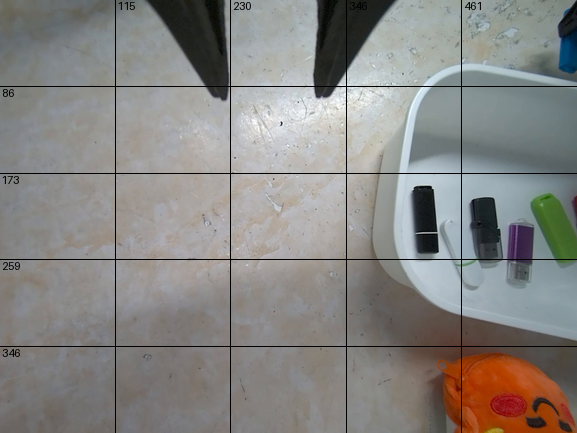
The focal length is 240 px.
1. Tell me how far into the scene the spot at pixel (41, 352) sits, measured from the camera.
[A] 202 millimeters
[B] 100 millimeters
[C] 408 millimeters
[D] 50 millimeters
[A] 202 millimeters
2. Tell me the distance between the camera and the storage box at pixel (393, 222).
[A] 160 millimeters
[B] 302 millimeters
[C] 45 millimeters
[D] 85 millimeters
[A] 160 millimeters
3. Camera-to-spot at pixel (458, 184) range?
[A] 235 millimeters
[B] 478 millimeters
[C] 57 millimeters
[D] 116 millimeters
[A] 235 millimeters
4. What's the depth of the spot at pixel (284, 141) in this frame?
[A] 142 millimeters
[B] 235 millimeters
[B] 235 millimeters
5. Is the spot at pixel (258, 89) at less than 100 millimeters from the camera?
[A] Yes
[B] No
[B] No
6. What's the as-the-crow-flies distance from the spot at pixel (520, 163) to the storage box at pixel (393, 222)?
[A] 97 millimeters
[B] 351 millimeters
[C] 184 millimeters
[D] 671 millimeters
[C] 184 millimeters
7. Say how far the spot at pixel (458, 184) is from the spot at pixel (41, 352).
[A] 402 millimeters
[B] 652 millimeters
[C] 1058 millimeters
[A] 402 millimeters
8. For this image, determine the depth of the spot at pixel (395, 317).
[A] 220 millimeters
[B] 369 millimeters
[A] 220 millimeters
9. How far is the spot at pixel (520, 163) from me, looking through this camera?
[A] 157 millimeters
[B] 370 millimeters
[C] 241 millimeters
[C] 241 millimeters
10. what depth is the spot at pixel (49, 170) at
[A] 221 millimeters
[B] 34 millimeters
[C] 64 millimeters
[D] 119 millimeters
[A] 221 millimeters
